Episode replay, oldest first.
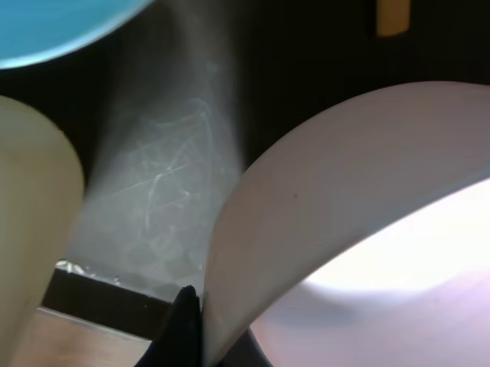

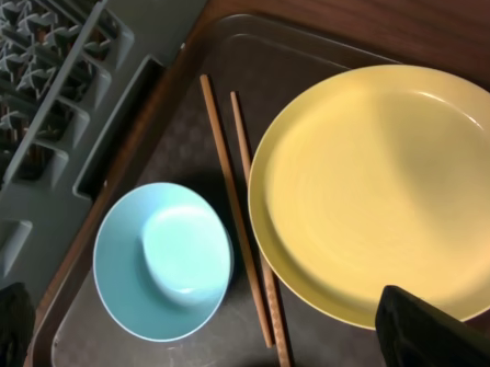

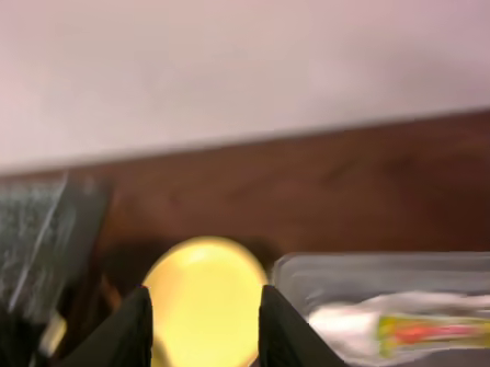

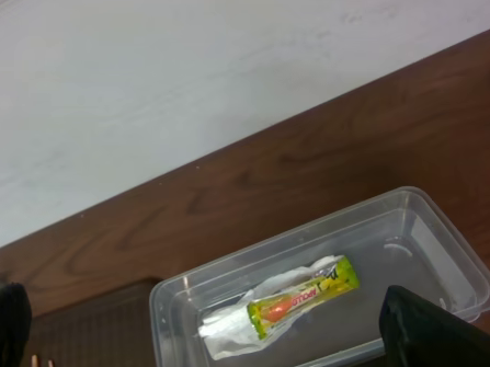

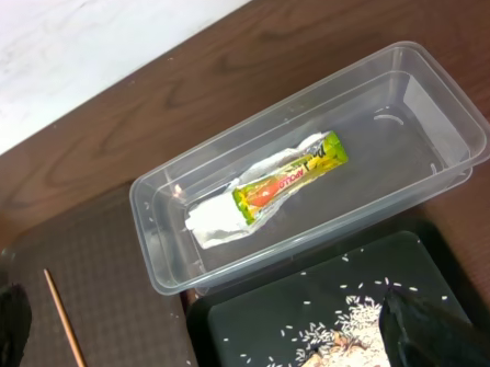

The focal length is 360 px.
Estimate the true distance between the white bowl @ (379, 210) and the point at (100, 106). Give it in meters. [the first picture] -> 0.094
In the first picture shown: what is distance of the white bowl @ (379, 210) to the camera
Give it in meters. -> 0.060
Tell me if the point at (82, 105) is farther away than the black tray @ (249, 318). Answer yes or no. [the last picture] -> Yes
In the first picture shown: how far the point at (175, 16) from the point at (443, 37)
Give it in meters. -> 0.077
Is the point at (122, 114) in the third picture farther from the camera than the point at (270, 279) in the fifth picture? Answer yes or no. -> Yes
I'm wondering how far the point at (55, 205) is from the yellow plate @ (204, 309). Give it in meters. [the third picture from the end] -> 0.274
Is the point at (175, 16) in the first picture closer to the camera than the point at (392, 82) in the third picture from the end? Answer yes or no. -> Yes
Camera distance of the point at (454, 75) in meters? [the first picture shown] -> 0.115
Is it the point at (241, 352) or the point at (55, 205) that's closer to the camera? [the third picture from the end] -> point at (241, 352)
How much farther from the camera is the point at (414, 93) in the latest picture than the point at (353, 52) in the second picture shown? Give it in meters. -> 0.072
